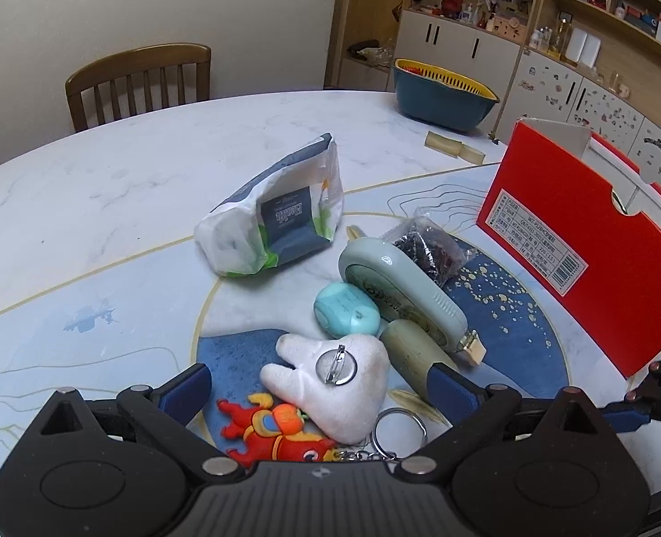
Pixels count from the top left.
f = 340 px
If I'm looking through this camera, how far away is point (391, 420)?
About 15.8 cm.

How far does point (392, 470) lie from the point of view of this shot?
Depth: 5.7 cm.

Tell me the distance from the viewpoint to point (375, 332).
Its depth is about 17.8 cm.

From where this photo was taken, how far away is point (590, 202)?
Around 19.5 cm.

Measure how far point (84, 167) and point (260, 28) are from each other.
It comes to 99.6 cm.

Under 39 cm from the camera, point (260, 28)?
no

